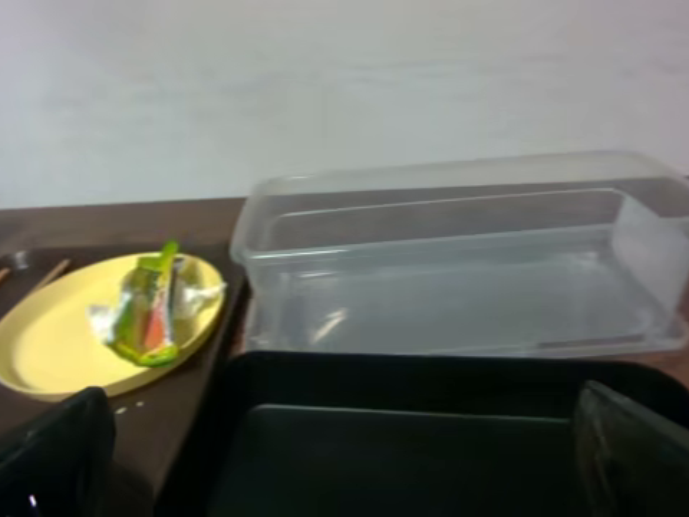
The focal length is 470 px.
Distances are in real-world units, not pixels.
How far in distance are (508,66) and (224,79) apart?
1.060 feet

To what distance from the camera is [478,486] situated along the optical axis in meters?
0.25

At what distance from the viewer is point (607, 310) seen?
0.37 m

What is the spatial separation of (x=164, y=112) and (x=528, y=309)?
1.538 feet

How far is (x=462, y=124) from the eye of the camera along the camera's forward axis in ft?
1.81

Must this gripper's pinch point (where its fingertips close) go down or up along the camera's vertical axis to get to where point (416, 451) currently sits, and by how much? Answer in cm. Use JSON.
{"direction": "down", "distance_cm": 7.8}

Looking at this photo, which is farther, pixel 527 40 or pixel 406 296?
pixel 527 40

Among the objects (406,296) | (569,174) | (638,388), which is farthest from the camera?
(569,174)

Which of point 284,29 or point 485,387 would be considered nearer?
point 485,387

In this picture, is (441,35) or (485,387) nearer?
(485,387)

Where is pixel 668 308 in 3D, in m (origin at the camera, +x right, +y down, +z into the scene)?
(0.237, 0.036, 0.344)

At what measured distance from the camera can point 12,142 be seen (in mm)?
595

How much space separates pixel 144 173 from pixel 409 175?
1.135 feet

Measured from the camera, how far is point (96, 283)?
43.5cm

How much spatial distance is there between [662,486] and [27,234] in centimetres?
67.0

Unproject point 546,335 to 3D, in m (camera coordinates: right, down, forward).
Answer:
(0.150, 0.057, 0.350)

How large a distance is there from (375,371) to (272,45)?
395 millimetres

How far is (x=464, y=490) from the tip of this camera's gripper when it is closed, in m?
0.19

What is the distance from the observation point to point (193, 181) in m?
0.61

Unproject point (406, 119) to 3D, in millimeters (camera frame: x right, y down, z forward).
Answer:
(74, -164, 553)

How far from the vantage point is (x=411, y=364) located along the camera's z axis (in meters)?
0.29

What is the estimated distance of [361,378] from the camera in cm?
29.7

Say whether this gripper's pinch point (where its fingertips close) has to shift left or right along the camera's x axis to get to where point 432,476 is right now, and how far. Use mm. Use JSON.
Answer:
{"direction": "right", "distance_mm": 51}

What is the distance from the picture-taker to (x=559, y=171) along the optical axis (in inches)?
22.10

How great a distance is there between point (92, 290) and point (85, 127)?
262mm

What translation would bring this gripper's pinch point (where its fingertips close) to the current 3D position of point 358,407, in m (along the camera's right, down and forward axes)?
(0.011, 0.062, 0.207)

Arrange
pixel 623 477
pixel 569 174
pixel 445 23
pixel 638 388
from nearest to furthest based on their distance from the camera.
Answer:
pixel 623 477, pixel 638 388, pixel 445 23, pixel 569 174
